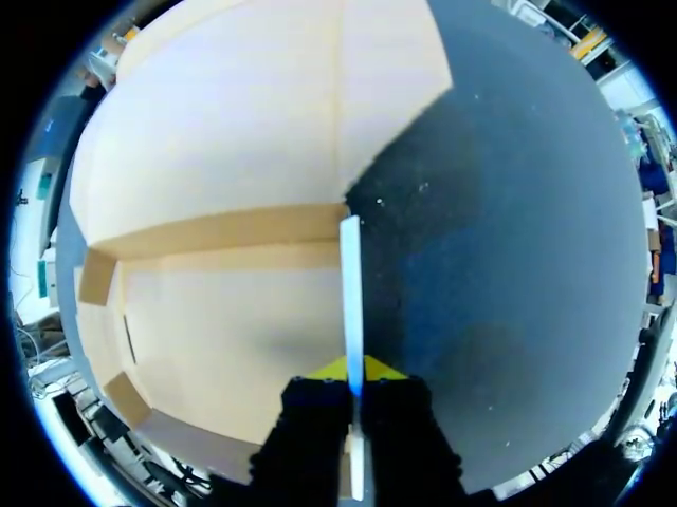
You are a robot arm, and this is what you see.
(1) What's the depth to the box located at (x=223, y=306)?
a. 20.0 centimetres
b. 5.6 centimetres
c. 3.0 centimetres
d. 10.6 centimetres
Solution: d
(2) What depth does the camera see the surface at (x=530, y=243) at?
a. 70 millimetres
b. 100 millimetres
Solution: b
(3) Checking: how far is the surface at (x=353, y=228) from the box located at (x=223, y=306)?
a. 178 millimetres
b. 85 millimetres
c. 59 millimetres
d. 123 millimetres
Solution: b
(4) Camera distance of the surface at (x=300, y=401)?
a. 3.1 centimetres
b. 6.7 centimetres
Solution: b
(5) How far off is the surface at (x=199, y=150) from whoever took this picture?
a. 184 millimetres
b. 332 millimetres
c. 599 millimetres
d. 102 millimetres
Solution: d
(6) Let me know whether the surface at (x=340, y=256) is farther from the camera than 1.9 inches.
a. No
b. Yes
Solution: b
